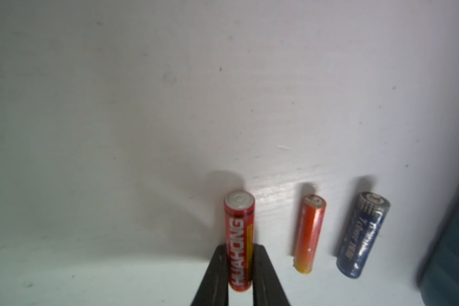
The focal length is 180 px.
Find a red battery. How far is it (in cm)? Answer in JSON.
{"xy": [239, 235], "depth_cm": 7.7}
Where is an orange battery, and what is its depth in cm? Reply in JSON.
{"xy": [308, 232], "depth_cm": 9.0}
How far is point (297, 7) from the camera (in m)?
0.060
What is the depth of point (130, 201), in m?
0.075
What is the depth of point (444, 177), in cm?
10.5
